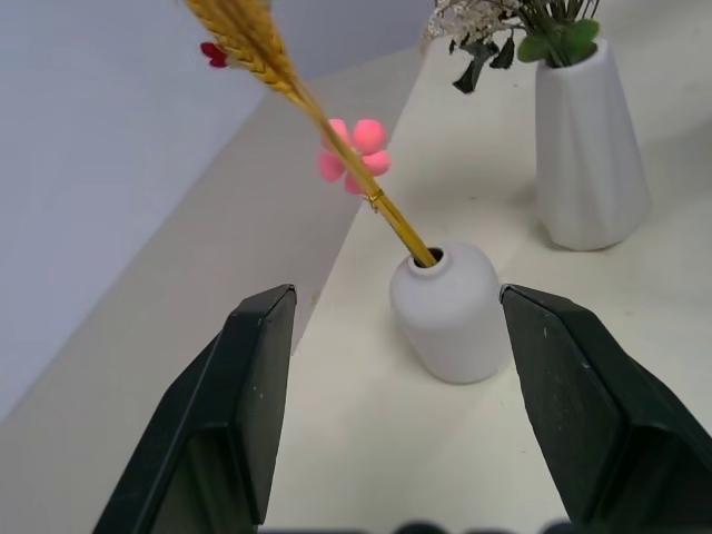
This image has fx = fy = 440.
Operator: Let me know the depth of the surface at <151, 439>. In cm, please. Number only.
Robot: 6.0
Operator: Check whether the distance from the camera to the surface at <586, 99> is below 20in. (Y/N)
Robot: Y.
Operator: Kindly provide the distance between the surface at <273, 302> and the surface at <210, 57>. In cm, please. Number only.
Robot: 19.3
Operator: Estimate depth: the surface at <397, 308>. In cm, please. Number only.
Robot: 27.6
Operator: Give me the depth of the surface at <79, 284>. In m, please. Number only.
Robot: 0.643
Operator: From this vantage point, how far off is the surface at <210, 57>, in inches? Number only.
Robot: 8.9
